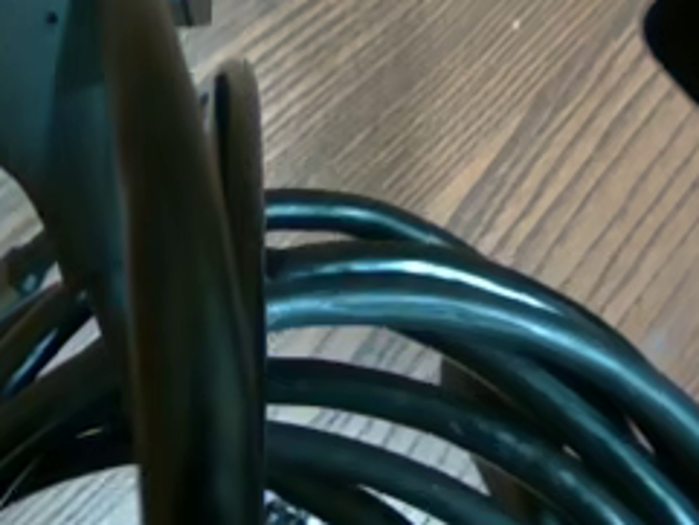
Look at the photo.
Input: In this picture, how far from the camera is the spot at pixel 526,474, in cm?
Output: The camera is 9.2 cm from the spot at pixel 526,474.
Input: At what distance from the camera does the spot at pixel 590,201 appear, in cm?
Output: Its depth is about 31.7 cm.
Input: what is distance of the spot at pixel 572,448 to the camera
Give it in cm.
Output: About 9.3 cm.
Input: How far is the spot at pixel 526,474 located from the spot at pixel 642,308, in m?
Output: They're about 0.250 m apart.
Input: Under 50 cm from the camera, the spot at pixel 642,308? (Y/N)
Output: Y
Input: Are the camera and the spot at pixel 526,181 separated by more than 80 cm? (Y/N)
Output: N
